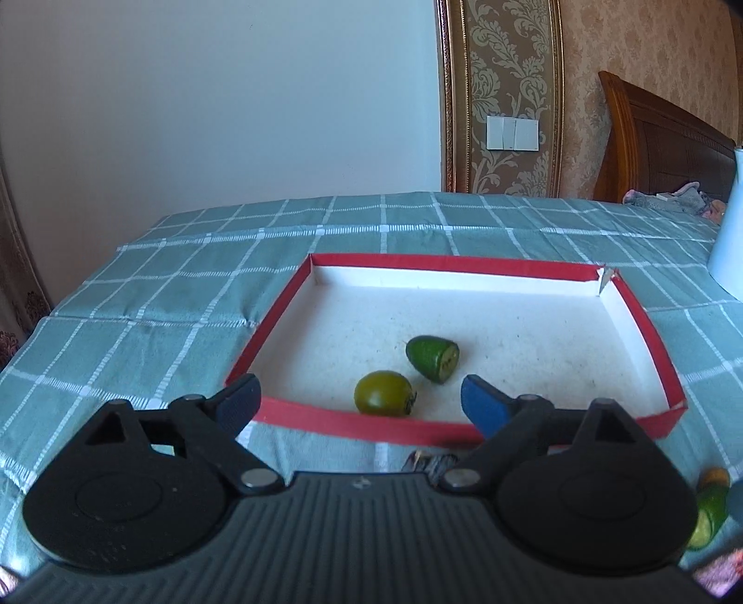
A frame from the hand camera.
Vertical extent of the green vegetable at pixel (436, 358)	3.1 cm
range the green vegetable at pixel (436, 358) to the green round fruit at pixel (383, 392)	5.1 cm
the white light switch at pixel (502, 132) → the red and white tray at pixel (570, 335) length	70.0 cm
